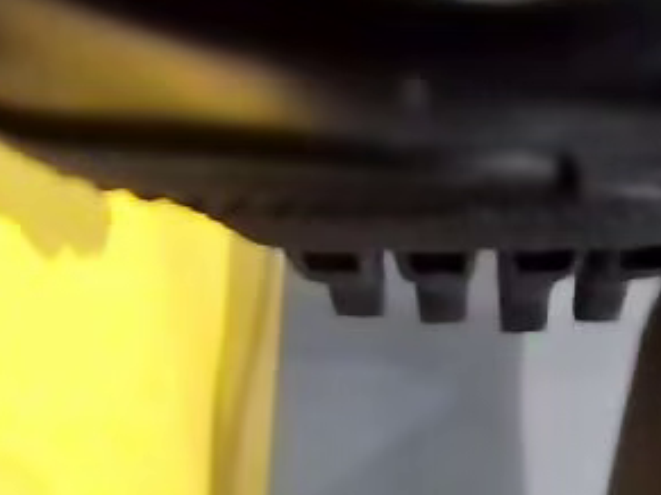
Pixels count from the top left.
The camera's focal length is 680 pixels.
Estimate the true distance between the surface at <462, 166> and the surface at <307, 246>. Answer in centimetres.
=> 3.2 centimetres.
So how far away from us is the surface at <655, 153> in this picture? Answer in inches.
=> 2.0 inches.
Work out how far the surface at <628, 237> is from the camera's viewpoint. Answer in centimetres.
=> 6.6 centimetres.
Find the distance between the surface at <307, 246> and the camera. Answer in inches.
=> 3.3 inches.
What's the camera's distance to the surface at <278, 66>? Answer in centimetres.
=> 5.2 centimetres.
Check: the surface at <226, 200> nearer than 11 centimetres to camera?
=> Yes.
